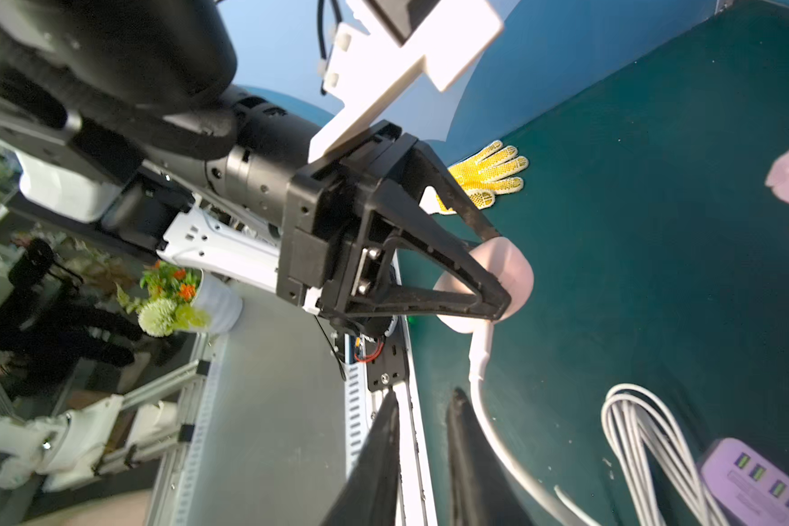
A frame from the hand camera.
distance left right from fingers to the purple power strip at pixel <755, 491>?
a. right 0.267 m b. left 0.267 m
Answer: a
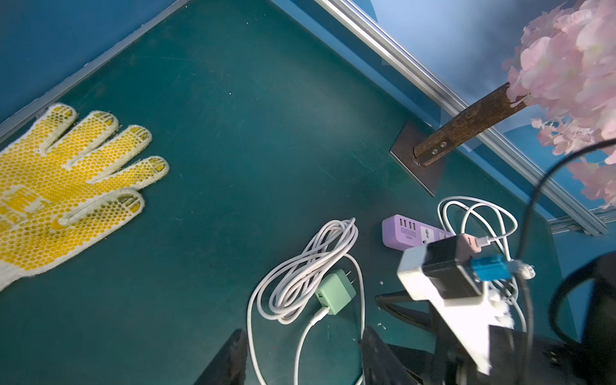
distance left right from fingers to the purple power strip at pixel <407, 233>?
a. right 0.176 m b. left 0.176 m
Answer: a
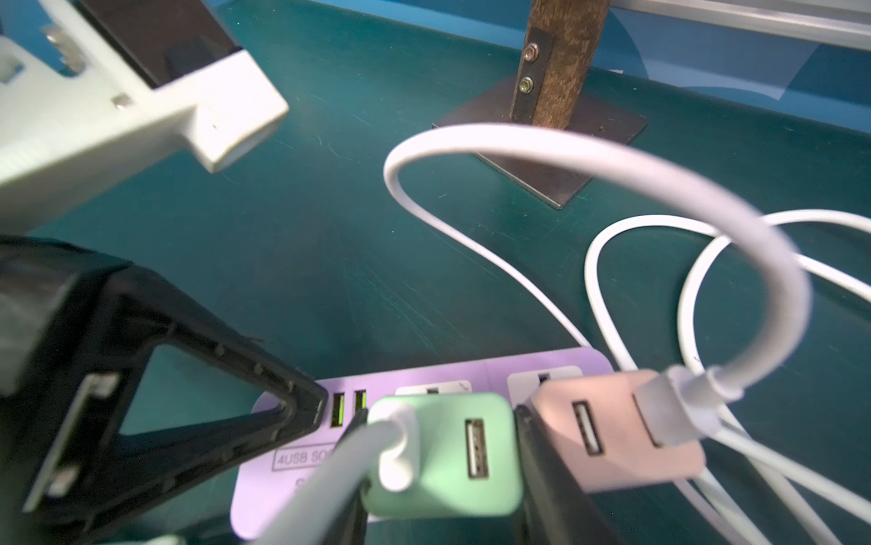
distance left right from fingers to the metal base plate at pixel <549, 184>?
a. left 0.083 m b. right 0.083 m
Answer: b
